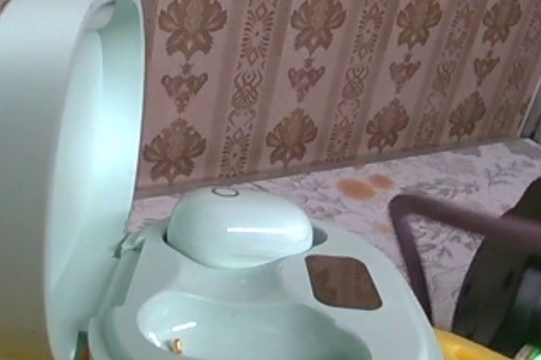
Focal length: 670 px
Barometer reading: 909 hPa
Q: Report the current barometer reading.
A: 909 hPa
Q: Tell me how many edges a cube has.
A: A cube has 12 edges.
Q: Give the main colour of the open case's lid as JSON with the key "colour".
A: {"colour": "mint green"}
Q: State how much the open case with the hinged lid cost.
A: I can't tell the case's price from the photo.
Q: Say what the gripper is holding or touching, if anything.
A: Nothing that can be seen
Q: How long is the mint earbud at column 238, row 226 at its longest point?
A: 20 mm
